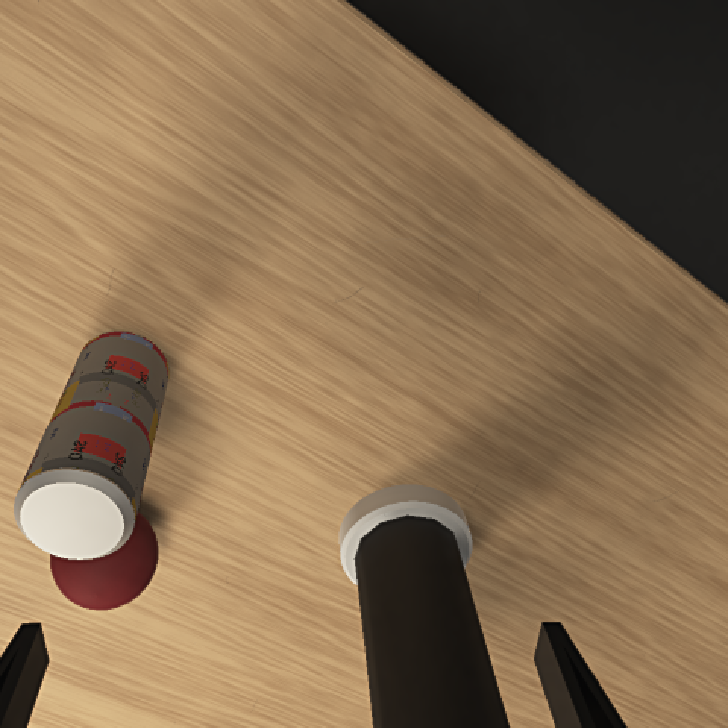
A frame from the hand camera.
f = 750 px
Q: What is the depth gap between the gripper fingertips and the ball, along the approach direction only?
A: 0.252 m
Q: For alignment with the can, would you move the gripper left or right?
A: left
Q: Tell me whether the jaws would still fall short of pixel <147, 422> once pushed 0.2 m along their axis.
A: yes
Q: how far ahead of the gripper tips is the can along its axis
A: 0.196 m
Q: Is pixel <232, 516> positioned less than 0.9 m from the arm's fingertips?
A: yes
